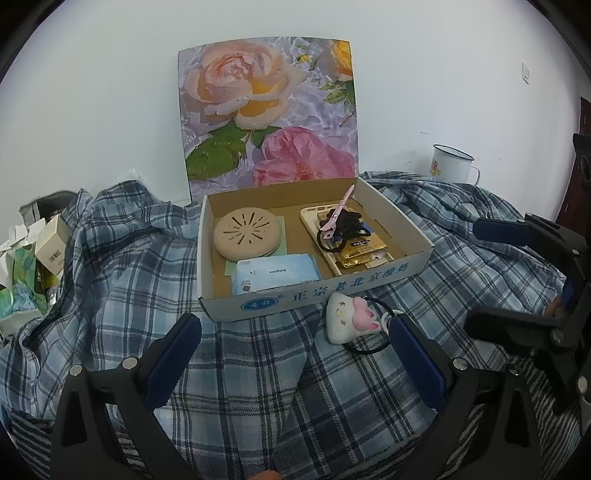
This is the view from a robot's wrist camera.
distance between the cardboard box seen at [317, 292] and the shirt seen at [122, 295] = 20 cm
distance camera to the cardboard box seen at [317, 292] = 19 cm
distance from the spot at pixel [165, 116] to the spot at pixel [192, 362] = 38 cm
